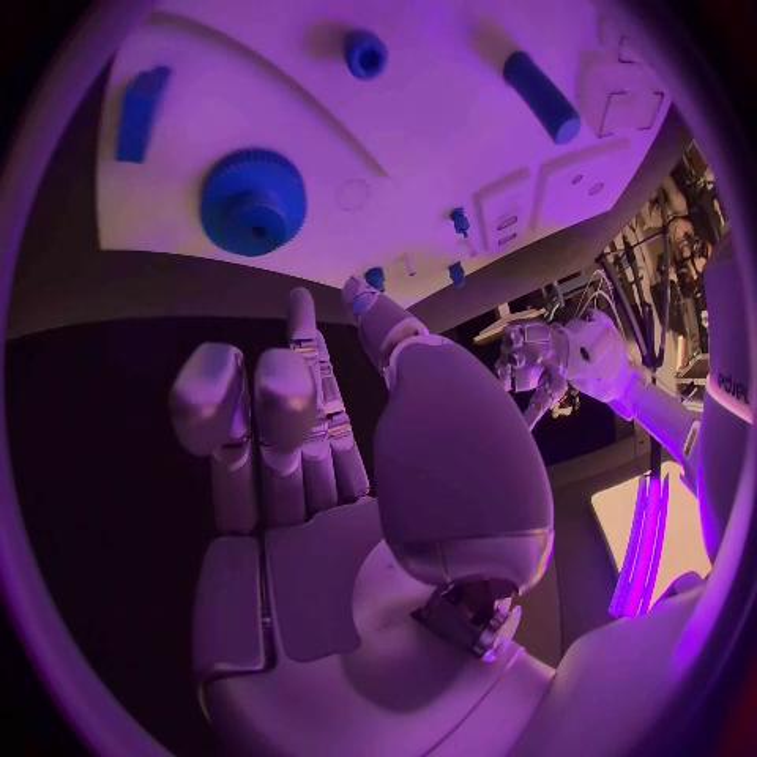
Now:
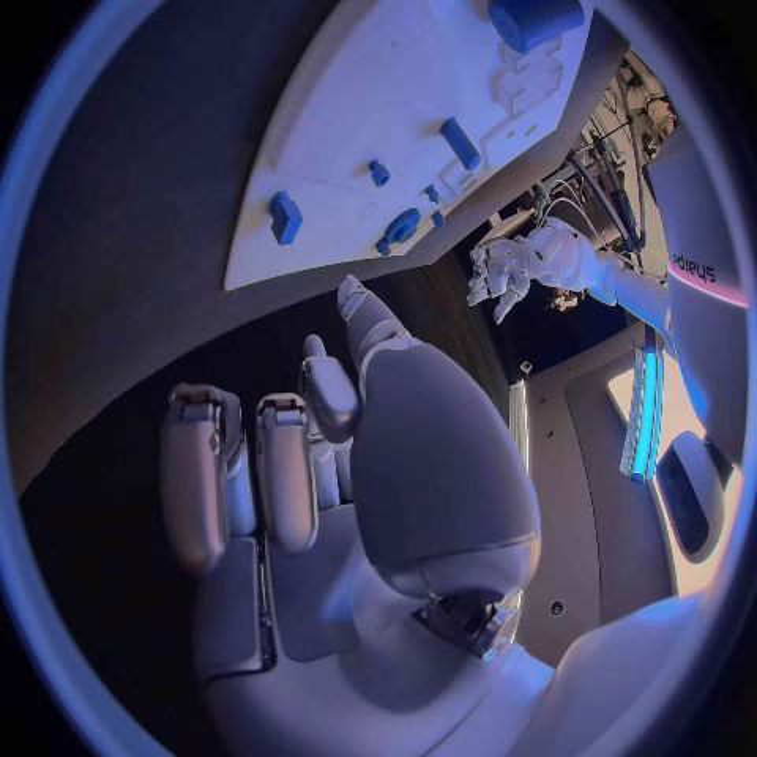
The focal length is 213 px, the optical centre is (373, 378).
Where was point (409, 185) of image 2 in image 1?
[430, 182]
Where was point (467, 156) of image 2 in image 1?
[557, 112]
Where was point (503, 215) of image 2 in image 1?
[513, 308]
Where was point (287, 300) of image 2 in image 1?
[226, 307]
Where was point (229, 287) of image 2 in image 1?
[111, 245]
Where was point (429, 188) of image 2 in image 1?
[458, 212]
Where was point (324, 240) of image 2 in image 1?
hidden
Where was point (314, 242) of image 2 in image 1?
hidden
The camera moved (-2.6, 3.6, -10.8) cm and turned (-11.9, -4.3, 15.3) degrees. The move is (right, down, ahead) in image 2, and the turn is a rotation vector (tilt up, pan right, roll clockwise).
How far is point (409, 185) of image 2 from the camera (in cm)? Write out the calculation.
Match in image 1: (430, 182)
Lens distortion: too large to triangulate
Estimated depth ≈ 20.0 cm
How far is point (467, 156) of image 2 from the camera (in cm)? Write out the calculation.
Match in image 1: (557, 112)
Lens distortion: too large to triangulate
Estimated depth ≈ 12.1 cm
